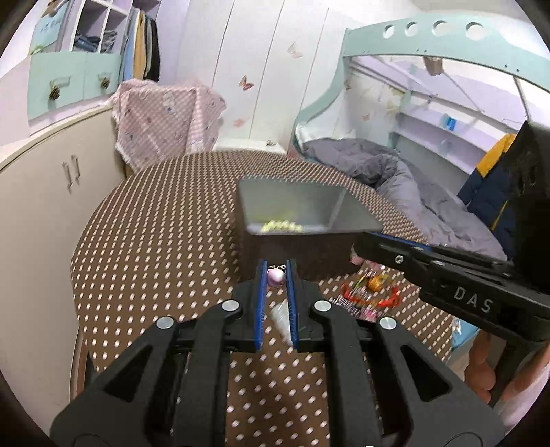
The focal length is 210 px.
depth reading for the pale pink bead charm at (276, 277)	11.7 cm
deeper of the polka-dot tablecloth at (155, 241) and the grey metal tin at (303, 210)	the grey metal tin
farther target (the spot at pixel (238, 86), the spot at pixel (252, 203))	the spot at pixel (238, 86)
